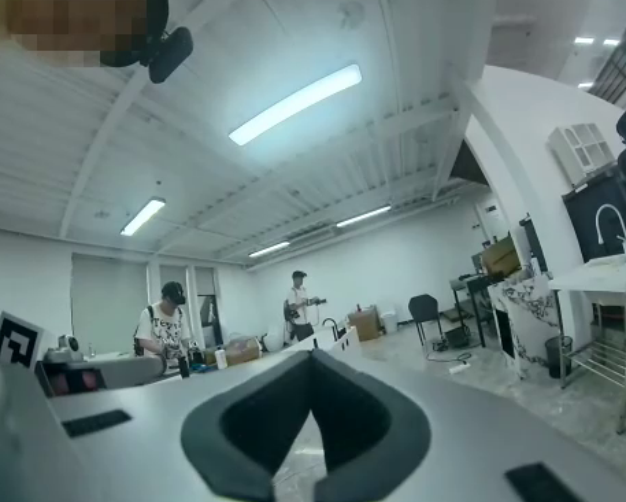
How far into the scene is pixel (362,239), counting from the camera?
(a) 4.66 meters
(b) 2.66 meters
Answer: (a) 4.66 meters
how far apart pixel (437,84) and pixel (243,287)
(a) 8.91 meters
(b) 3.14 meters
(c) 15.00 meters
(d) 5.29 meters
Answer: (d) 5.29 meters
How far is pixel (460,346) from pixel (291,67)?
(a) 3.53 meters
(b) 12.91 meters
(c) 6.75 meters
Answer: (a) 3.53 meters
Check: pixel (243,287) nearer than 10 meters to camera?
(a) No
(b) Yes
Answer: (b) Yes
What's the depth of pixel (291,67) in this frame?
(a) 2.17 meters
(b) 1.34 meters
(c) 0.82 meters
Answer: (b) 1.34 meters
